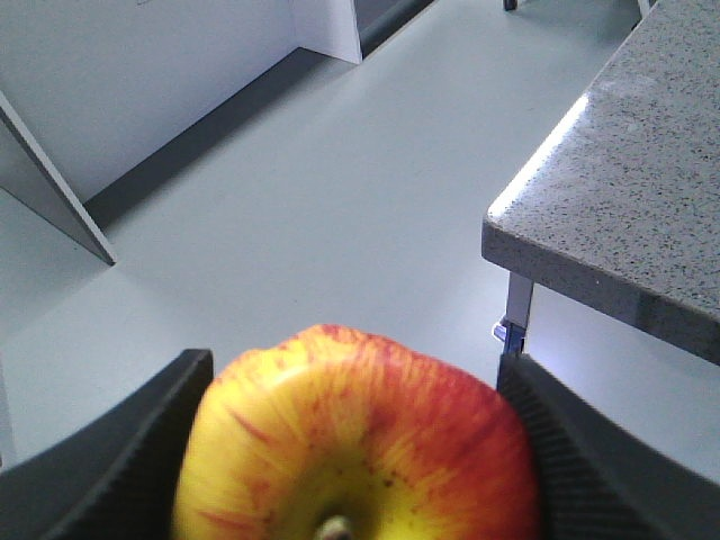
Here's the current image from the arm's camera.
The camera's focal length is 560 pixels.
What distance separates point (x=403, y=101) from the camera in cm? No need to be exact. Write numbers in words.
One hundred ninety centimetres.

Who's farther from the camera here, point (x=635, y=252) or point (x=347, y=518)?
Point (x=635, y=252).

Not the pixel distance, the real one: how far is point (x=450, y=422) from point (x=376, y=47) in cm? No need to be exact. Write numbers in words.
Two hundred twenty-three centimetres.

how much further back is point (x=376, y=47) compared to point (x=450, y=422)
(in cm) No need to be exact. Write numbers in words.
Two hundred seven centimetres.

Which is closer to the camera if you compare point (x=395, y=316) and point (x=431, y=213)?
Point (x=395, y=316).

